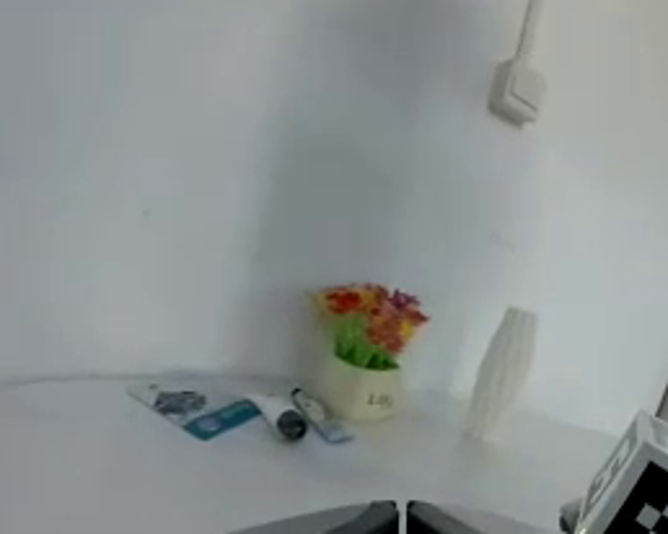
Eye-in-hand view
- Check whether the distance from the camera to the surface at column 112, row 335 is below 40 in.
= yes
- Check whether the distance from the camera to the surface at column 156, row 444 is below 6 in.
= no
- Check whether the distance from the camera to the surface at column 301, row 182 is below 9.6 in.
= no
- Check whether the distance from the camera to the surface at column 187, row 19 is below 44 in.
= yes
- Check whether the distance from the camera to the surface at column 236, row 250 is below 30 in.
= yes
